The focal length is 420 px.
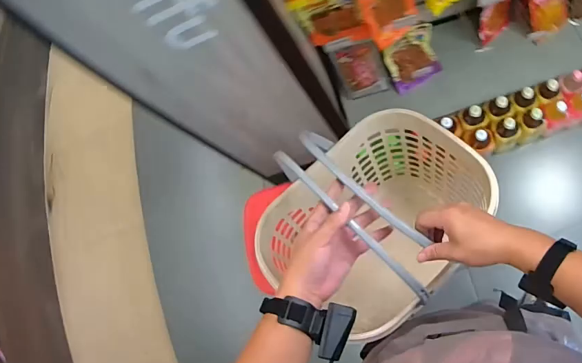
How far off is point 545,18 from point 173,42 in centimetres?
125.0

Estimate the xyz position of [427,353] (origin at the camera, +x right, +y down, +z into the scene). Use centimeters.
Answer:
(12.3, 17.1, 37.4)

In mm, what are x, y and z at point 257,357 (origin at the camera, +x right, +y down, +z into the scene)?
(-46, 196, 446)

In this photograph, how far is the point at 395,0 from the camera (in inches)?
42.03

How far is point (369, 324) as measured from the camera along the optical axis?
2.873 feet

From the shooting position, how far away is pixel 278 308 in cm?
48.7

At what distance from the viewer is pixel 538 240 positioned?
1.326ft

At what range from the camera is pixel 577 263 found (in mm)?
370

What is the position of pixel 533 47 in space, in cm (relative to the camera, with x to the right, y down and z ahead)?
(78.7, -44.2, 118.0)

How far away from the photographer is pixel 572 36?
1189mm

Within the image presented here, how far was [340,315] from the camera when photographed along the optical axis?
485 mm

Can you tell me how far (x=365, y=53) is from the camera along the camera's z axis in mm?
1239

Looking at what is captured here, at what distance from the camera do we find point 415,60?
4.257 ft
